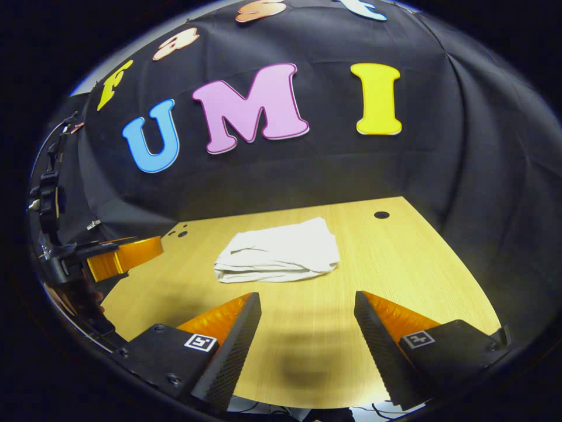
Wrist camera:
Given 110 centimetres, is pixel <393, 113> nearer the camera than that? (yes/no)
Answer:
yes
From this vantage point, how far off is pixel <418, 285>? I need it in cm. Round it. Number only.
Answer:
29
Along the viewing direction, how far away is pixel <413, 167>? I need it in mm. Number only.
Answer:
583
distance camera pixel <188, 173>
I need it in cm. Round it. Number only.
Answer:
70
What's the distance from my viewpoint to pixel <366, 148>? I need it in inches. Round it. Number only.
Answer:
22
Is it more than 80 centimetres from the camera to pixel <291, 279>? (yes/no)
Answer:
no
